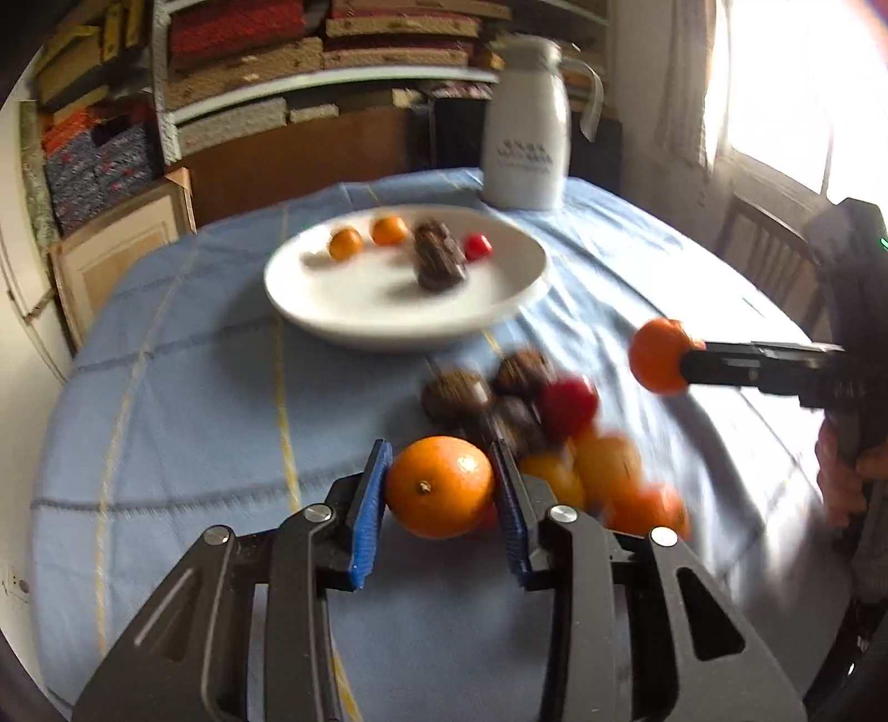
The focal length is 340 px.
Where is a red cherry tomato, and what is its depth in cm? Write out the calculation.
Pixel: (569, 402)
Opposite edges: (554, 381), (581, 430)
Span in the image = √((581 - 554)² + (430 - 381)²) = 56 px
True span ≈ 3.0 cm
Depth = focal length · true span / span in the image = 340 · 3.0 / 56 = 18.2 cm
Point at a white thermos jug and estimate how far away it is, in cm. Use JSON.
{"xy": [525, 146], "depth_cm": 41.7}
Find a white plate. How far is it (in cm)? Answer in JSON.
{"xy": [368, 301], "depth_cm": 27.8}
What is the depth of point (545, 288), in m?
0.312
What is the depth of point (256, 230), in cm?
44.3
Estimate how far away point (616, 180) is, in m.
1.299
